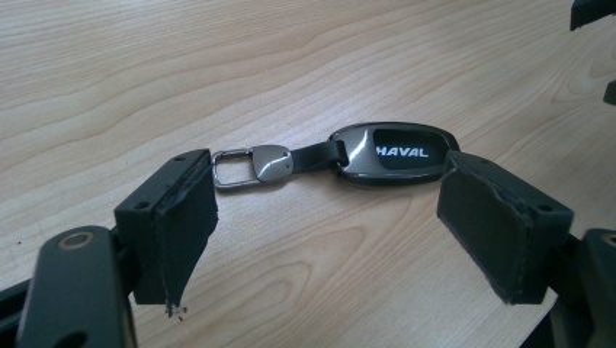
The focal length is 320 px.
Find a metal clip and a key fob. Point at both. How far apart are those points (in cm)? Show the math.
Metal clip: pixel (270, 155), depth ~ 16.5 cm
Key fob: pixel (397, 150), depth ~ 19.0 cm
Offset in the image plane ~ 7.3 cm
Depth offset = 19.0 - 16.5 = 2.5 cm
Straight-line distance = sqrt(offset in the image plane**2 + depth offset**2) = sqrt(7.3**2 + 2.5**2) = 7.7 cm
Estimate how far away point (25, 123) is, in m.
0.148
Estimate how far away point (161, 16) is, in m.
0.191
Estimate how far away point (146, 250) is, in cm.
7.1
